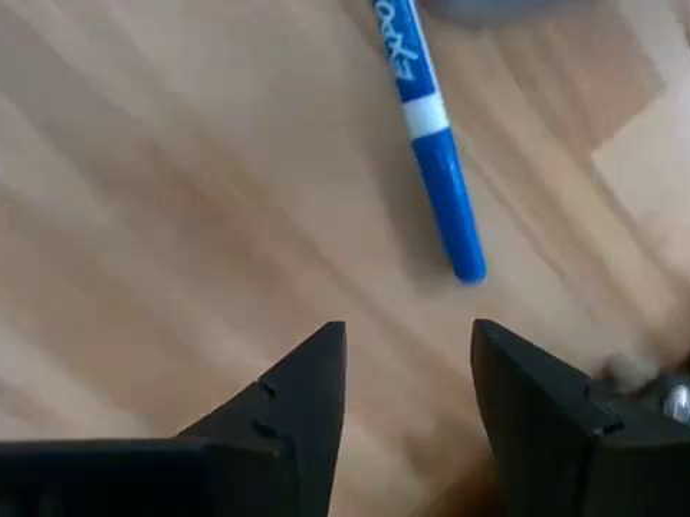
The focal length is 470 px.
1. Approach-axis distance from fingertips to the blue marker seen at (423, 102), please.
Moving straight along its axis, the tool tip reaches the level of the blue marker seen at (423, 102) after 4 centimetres.
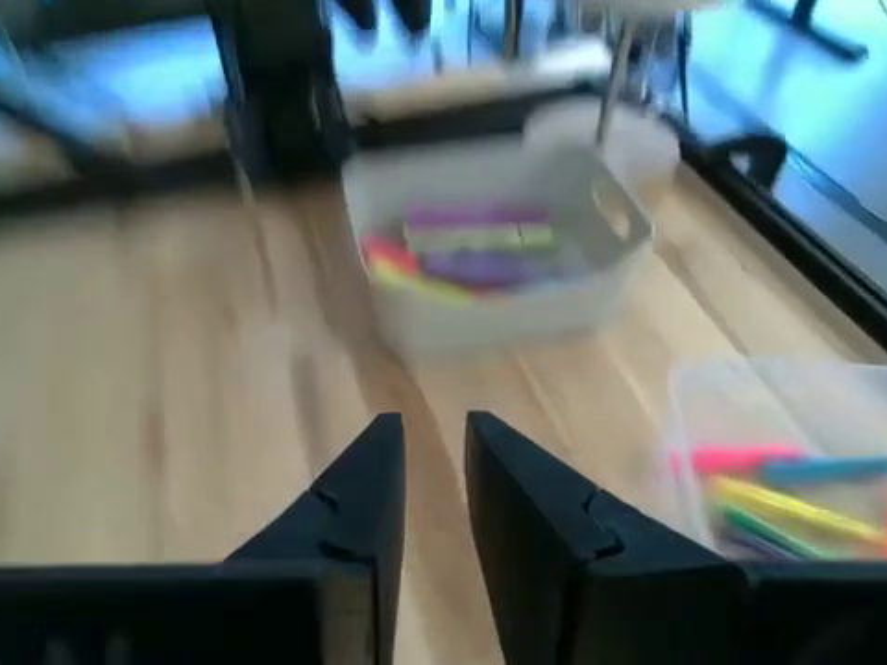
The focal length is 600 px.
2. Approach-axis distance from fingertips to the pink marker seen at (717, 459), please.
Moving straight along its axis, the tool tip reaches the level of the pink marker seen at (717, 459) after 21 centimetres.
